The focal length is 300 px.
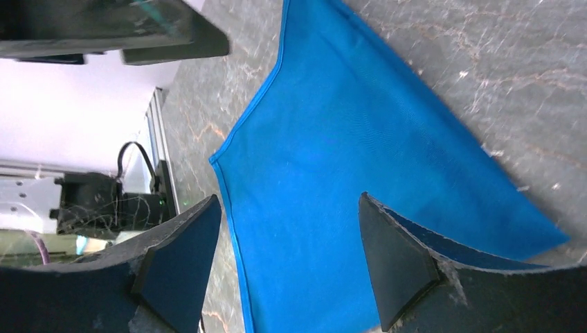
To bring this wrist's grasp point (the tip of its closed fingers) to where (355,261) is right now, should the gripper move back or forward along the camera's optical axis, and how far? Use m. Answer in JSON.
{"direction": "forward", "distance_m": 0.049}

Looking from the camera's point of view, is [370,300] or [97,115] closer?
[370,300]

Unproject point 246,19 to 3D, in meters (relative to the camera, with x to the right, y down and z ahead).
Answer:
(-0.058, -0.186, 0.375)

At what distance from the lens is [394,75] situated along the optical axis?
0.641 feet

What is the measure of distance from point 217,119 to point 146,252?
341 millimetres

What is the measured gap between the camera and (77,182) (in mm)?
412

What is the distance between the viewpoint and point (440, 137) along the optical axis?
0.167 metres

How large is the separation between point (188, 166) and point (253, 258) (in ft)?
0.748

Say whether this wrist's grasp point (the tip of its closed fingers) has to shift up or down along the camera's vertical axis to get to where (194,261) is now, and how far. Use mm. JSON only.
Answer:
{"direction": "down", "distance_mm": 18}

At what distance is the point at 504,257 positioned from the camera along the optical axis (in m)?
0.137

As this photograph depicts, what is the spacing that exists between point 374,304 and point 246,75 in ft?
0.912

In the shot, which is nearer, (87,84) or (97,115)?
(87,84)

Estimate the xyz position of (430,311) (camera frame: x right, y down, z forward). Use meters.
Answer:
(0.034, 0.035, 0.073)

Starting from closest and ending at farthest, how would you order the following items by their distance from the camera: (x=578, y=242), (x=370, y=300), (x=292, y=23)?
(x=578, y=242)
(x=370, y=300)
(x=292, y=23)

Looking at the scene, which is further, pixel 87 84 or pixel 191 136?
pixel 87 84

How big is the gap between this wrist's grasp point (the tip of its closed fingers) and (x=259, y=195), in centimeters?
15.1

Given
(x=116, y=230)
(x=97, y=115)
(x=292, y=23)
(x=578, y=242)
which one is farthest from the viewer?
(x=97, y=115)

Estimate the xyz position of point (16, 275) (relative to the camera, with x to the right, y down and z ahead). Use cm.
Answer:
(-3.9, 1.5, 4.3)

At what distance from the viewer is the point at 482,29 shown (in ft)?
0.526

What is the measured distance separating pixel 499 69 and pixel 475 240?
87 mm

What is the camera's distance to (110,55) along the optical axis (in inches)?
23.08

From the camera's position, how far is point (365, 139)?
0.205m

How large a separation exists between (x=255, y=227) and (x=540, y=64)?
0.799ft

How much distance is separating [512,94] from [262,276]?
0.231 meters

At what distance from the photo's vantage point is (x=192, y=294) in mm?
107

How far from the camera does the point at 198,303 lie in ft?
0.376

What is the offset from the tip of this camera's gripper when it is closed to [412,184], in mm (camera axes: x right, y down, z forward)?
(72, -7, 26)
